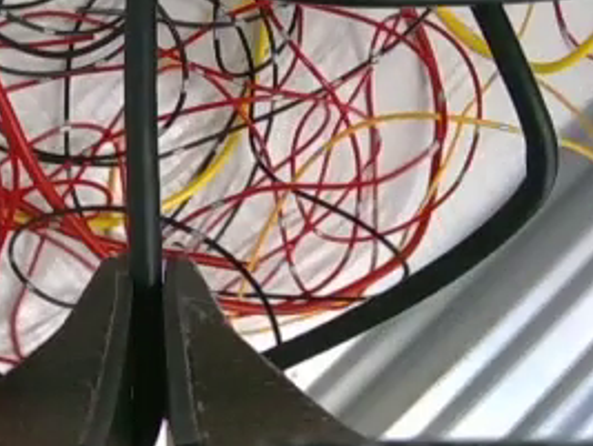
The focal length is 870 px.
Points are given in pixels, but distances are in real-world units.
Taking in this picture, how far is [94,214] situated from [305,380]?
0.093 metres

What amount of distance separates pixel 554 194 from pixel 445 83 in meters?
0.071

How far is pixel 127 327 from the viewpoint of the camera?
0.108 m

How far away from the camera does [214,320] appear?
0.363 feet

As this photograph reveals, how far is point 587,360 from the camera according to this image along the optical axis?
0.353m

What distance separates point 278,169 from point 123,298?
0.149 m

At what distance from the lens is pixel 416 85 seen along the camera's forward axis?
0.945 feet

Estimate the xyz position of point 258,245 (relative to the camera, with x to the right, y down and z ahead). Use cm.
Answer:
(-1.3, 0.7, 26.4)

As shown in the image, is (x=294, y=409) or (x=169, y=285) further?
(x=169, y=285)

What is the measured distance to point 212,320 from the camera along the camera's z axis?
0.110 metres

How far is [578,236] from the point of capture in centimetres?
34.1

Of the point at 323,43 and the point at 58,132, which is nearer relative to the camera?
the point at 58,132

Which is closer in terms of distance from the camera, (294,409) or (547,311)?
(294,409)

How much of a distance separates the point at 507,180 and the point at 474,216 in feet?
0.062

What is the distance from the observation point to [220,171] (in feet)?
0.831

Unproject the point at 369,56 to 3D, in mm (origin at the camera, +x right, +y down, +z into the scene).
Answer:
(21, -51, 276)

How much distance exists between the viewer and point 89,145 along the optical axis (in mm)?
230
